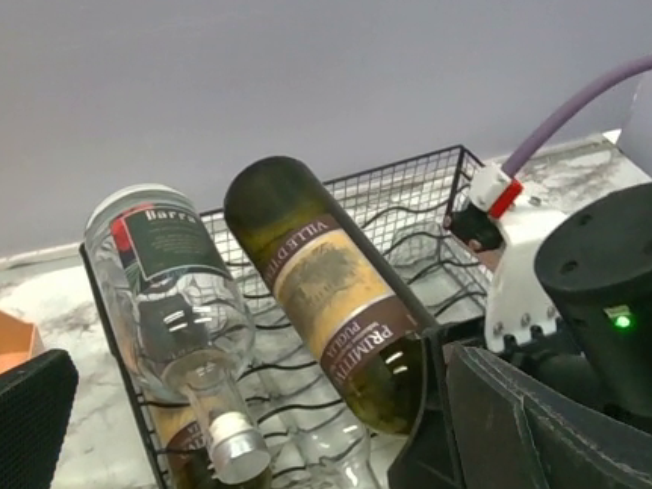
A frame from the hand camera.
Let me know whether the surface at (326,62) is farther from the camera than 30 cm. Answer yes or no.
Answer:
Yes
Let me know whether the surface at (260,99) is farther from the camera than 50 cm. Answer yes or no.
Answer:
Yes
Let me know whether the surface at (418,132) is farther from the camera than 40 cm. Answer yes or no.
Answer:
Yes
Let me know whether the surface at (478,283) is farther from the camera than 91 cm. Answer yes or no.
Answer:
No
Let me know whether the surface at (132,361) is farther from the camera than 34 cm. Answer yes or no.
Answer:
Yes
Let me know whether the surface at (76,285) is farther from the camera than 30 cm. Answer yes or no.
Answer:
Yes
